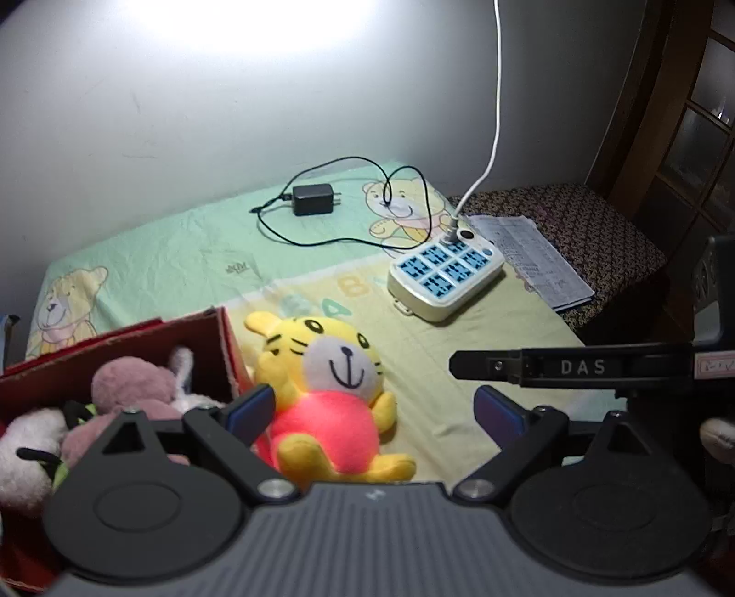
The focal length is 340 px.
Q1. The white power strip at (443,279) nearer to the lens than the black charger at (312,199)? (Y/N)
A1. Y

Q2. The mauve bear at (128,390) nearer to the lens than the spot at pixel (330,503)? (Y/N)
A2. N

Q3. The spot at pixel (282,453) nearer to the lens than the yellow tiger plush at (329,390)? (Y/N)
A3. Y

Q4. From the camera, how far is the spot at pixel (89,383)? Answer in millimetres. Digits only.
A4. 210

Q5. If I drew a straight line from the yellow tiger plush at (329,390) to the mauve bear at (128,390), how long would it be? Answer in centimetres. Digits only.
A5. 15.1

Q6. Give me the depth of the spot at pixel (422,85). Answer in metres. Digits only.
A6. 0.579

